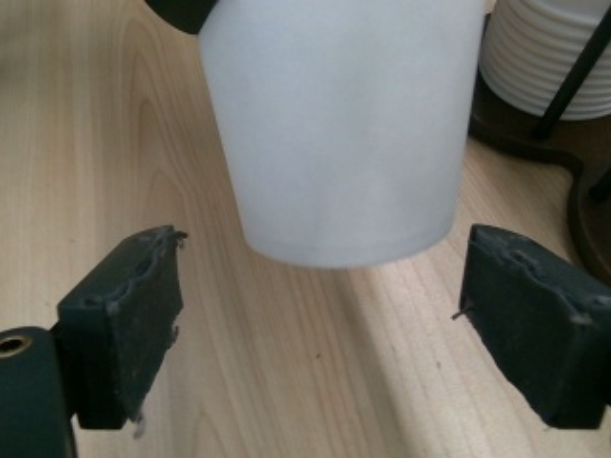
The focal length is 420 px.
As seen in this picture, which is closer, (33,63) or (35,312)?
(35,312)

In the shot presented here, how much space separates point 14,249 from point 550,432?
9.95 inches

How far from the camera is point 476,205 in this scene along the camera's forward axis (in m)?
0.196

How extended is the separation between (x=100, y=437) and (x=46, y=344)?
12.5 centimetres

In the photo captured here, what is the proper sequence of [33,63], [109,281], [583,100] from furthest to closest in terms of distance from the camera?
[33,63]
[583,100]
[109,281]

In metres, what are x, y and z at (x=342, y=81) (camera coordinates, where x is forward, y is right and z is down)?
(0.085, 0.007, -0.030)

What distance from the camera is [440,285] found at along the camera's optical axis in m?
0.178

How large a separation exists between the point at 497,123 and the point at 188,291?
168 mm

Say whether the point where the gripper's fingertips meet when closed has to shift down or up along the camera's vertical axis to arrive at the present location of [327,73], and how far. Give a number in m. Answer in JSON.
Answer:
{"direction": "up", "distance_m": 0.038}

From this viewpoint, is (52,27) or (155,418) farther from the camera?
(52,27)

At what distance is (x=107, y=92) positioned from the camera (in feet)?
0.857

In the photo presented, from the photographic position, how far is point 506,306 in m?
0.085

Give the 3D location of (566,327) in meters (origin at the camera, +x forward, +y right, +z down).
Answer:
(0.069, 0.042, 0.016)

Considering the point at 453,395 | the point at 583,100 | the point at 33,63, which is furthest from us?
the point at 33,63

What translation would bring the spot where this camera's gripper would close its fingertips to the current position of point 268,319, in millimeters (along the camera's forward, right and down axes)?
(65, -20, 33)

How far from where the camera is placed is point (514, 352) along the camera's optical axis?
0.083 m

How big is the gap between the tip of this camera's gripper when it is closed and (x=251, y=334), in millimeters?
78

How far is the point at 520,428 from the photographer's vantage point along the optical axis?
150mm

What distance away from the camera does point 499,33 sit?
0.195m

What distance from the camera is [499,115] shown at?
206 mm

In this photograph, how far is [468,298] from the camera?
0.099m

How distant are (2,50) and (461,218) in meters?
0.337

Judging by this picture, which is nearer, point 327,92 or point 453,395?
point 327,92

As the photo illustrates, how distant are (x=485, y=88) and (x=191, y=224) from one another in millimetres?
164

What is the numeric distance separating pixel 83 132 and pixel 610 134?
0.279 metres

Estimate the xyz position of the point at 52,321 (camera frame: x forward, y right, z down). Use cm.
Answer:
(18.6, -11.7, 4.3)

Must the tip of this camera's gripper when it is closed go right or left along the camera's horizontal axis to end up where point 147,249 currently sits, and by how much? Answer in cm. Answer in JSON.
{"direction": "left", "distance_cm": 3.6}
